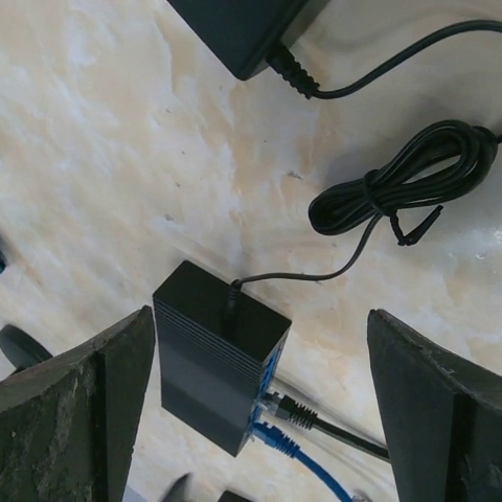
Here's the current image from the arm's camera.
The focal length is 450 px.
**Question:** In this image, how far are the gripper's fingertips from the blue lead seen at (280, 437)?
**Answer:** approximately 16.8 cm

